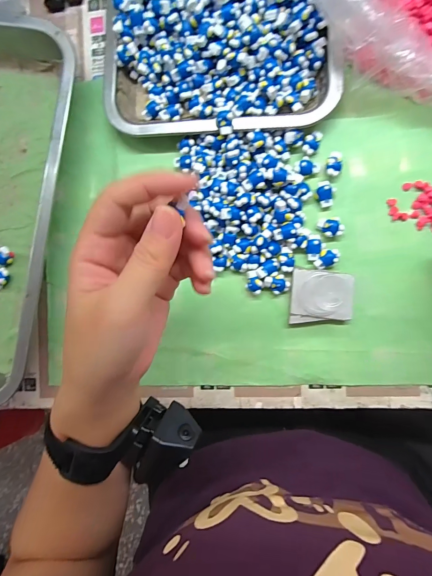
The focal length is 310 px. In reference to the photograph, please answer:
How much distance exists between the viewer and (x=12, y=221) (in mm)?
310

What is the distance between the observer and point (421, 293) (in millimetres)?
274

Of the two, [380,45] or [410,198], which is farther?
[410,198]

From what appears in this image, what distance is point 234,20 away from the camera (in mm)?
259

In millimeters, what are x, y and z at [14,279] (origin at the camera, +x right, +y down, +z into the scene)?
(-204, -9, 311)

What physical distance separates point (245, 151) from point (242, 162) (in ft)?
0.061

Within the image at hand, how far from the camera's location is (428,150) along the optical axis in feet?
0.892

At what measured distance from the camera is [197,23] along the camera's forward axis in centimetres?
26.0

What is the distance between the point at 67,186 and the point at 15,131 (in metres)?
0.101

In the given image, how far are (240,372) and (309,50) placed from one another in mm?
289

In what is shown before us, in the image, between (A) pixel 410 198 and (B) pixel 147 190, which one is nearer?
(B) pixel 147 190

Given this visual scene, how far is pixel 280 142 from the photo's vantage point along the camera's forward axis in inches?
10.68

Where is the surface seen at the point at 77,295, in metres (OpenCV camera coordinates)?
(-0.071, 0.004, 0.159)

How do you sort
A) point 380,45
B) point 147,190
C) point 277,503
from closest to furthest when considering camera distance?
point 147,190, point 277,503, point 380,45

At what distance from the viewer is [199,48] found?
0.878 feet

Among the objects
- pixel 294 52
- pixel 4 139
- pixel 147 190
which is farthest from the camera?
pixel 4 139

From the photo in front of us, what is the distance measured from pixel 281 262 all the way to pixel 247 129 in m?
0.122

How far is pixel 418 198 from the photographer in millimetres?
270

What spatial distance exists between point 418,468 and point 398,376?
210 millimetres

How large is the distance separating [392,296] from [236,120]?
0.206 meters

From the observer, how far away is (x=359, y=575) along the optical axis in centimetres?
15.5

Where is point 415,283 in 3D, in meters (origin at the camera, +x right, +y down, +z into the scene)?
(0.171, -0.005, 0.275)

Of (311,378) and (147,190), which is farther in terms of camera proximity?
(311,378)
